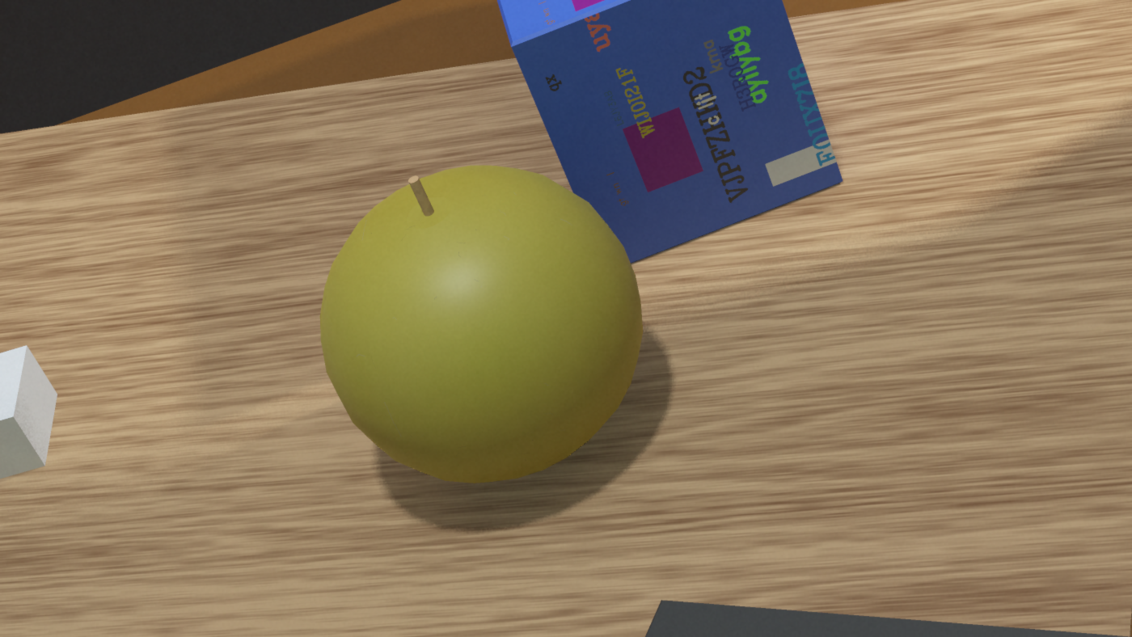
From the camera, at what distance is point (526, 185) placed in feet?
1.97

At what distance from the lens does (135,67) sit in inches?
86.43

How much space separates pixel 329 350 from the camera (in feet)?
1.98

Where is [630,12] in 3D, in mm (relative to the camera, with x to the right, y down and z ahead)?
(16, -75, 628)

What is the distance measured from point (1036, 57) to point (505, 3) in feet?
0.48

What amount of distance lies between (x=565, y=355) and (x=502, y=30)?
21.8cm

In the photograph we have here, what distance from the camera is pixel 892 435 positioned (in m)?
0.59

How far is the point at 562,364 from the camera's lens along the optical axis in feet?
1.92

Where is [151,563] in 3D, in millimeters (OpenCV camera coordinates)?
(-104, 62, 648)

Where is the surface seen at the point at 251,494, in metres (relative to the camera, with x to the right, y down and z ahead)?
(-0.080, 0.045, 0.656)

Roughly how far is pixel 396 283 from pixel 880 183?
0.15 m

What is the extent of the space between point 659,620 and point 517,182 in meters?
0.14

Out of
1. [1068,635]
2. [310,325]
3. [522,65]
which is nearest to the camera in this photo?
[1068,635]

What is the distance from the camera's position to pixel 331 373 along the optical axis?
60.8cm

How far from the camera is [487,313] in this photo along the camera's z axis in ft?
1.90

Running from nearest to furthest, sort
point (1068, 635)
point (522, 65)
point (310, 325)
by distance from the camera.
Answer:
point (1068, 635) → point (522, 65) → point (310, 325)

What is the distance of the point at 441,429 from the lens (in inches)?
23.18

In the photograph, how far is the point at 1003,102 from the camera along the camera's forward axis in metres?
0.67

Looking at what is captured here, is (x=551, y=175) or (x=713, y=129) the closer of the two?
(x=713, y=129)

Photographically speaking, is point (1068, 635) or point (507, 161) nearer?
point (1068, 635)

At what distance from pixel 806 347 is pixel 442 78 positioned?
0.623 feet

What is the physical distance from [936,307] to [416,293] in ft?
0.42
